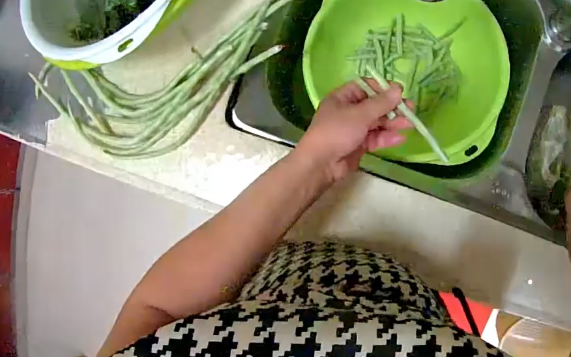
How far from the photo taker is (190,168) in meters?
0.54

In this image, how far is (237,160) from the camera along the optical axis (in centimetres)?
52.7

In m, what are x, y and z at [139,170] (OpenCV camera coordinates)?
(-0.212, -0.016, 0.552)

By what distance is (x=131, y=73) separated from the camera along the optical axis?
1.806 feet

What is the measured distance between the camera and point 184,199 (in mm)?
554

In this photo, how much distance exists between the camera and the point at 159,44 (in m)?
0.55

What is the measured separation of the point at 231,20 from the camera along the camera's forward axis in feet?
1.70

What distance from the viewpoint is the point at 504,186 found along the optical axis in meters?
0.50

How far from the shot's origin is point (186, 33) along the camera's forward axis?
54.3 centimetres

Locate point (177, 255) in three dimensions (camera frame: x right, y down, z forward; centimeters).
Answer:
(-10.0, 6.7, 35.1)

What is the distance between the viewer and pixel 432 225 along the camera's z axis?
0.48 meters

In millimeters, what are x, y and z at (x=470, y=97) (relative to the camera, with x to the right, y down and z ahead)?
(311, -149, 630)
